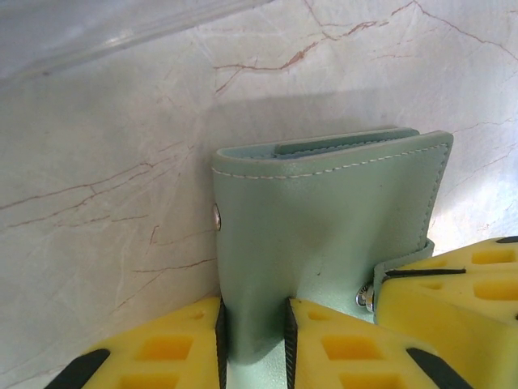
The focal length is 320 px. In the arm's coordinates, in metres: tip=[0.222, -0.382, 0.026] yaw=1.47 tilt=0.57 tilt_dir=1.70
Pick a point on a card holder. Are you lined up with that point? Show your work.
Card holder: pixel (324, 219)
Going straight down, the gripper lands at: (257, 315)
Gap right in the picture ≈ 0.013 m
Gap up in the picture ≈ 0.031 m
Picture right, in the arm's axes = (cos(yaw), sin(yaw)) = (cos(1.47), sin(1.47)) = (0.101, 0.995)
Picture up, in the arm's axes = (-sin(yaw), cos(yaw)) = (-0.995, 0.101)
Move = gap right × picture right + gap up × picture up = 0.013 × (0.101, 0.995) + 0.031 × (-0.995, 0.101) = (-0.030, 0.016) m
Goal = tip + move = (0.222, -0.382) + (-0.030, 0.016) = (0.192, -0.366) m
Distance to move = √((-0.030)² + 0.016²) = 0.034 m
Lined up (within 0.02 m)? 0.034 ≥ 0.02, so no
